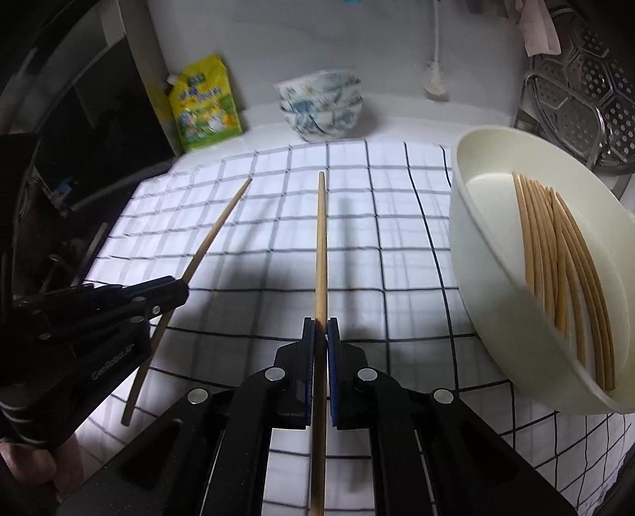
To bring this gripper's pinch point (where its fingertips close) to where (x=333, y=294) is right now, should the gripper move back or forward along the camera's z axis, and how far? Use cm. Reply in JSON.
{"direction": "forward", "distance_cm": 5.0}

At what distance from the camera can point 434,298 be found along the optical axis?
166mm

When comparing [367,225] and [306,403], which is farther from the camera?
[367,225]

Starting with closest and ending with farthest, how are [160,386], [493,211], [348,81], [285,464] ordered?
1. [285,464]
2. [160,386]
3. [493,211]
4. [348,81]

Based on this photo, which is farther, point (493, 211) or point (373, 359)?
point (493, 211)

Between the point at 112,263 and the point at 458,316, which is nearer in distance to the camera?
the point at 458,316

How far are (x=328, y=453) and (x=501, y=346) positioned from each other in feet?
0.39

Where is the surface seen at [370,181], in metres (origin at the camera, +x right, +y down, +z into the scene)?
(0.056, -0.096, 0.247)

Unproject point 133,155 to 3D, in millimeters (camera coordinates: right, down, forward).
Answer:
(-370, -231, 342)

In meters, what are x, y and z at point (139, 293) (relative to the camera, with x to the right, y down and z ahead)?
(-0.103, 0.013, 0.112)

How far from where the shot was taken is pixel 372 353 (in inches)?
5.96

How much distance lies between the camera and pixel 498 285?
0.10 m

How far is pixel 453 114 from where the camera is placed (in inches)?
13.08

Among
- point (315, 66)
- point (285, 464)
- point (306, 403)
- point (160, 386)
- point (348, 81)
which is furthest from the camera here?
point (315, 66)

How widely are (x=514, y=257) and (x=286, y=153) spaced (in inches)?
10.67

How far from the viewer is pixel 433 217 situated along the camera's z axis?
8.35 inches

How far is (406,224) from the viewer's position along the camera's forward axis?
0.685 ft

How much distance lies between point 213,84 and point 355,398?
0.48 m

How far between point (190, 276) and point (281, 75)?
371mm

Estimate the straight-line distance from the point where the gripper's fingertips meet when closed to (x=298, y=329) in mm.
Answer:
41

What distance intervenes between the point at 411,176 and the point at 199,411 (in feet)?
0.91

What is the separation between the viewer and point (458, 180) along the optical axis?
0.12m

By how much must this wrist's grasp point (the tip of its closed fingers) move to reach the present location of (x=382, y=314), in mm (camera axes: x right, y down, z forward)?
(44, -6, 37)

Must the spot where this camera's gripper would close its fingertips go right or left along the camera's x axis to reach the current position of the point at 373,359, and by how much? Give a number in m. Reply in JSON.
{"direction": "right", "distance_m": 0.034}

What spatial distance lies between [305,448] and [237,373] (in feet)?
0.23

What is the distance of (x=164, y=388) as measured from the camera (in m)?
0.15

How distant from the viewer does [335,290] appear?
181mm
